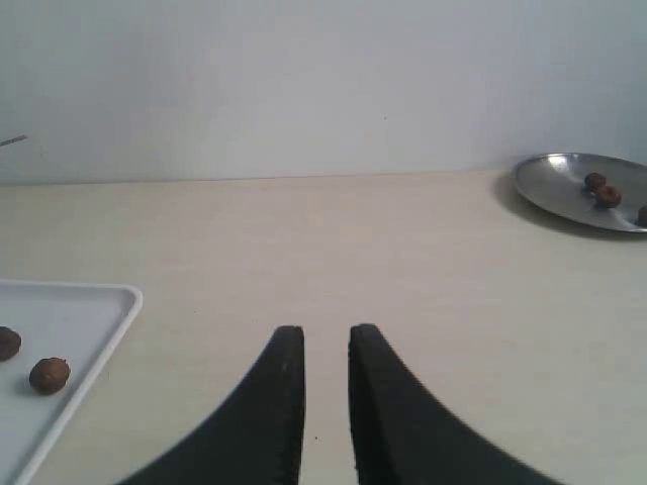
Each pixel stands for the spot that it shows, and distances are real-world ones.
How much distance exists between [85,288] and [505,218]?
44.9 centimetres

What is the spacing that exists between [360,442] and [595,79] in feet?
2.165

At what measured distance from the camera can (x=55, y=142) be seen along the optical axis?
666 millimetres

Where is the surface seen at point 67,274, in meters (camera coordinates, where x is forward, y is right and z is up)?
(0.496, -0.252, -0.051)

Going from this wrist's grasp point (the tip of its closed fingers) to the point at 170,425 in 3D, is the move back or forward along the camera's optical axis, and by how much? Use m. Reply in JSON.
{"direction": "forward", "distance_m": 0.219}

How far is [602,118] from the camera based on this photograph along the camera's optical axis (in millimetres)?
655

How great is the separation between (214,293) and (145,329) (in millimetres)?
69

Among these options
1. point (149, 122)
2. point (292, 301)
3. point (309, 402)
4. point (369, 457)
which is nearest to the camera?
point (369, 457)

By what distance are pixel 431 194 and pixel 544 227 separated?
0.139 m

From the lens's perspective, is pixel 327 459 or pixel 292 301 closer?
pixel 327 459

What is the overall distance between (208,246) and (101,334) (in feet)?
0.498

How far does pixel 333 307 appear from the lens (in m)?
0.442

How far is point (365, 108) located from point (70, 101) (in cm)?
37.7

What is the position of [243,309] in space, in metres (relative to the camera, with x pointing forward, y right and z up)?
(0.443, -0.070, -0.077)

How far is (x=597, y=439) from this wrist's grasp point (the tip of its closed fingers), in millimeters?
290

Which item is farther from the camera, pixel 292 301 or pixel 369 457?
pixel 292 301

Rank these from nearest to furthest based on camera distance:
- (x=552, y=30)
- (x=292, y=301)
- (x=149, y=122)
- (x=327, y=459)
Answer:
(x=327, y=459), (x=292, y=301), (x=552, y=30), (x=149, y=122)

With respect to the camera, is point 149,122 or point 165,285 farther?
point 149,122

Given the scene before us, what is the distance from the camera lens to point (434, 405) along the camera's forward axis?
0.082 m

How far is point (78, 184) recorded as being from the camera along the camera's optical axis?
27.16 inches

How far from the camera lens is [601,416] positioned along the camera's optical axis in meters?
0.339

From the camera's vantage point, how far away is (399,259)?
0.508 metres

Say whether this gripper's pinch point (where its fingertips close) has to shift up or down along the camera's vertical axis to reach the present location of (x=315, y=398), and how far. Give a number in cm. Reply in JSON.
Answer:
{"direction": "down", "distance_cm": 9.2}

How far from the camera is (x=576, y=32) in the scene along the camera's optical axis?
1.940 ft

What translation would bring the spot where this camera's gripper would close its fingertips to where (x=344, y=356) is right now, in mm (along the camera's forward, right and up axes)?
(271, 16, -71)

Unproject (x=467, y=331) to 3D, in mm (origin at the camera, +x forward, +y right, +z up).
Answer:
(413, 120, -90)

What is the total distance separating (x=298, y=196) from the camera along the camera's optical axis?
636 mm
